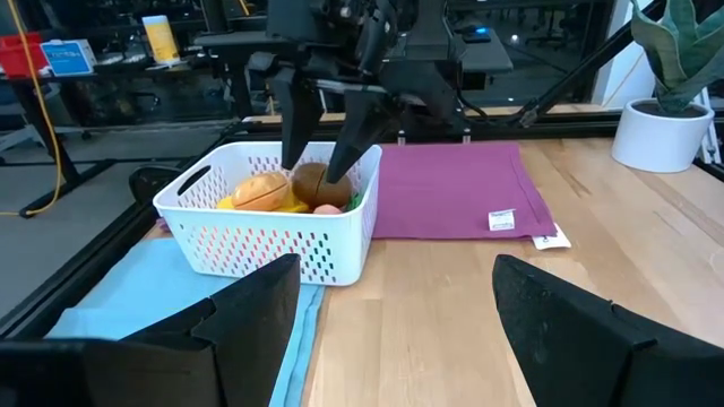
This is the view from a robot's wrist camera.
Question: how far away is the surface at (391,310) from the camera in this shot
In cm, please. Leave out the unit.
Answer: 31.0

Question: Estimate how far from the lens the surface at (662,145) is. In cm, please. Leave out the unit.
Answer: 46.8

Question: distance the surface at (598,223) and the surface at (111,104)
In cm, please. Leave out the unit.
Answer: 401.6

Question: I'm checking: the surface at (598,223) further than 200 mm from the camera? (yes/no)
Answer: yes

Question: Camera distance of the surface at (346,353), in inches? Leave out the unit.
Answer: 10.9

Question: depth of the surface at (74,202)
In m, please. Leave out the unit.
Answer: 2.151

